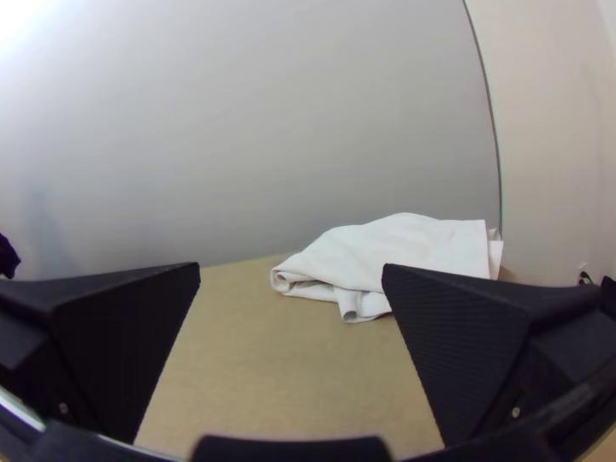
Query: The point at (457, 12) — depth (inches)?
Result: 21.2 in
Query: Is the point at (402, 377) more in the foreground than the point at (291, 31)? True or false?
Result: True
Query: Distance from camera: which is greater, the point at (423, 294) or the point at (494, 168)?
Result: The point at (494, 168)
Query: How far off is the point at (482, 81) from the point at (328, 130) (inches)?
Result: 17.8 in
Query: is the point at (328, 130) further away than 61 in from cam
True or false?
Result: False
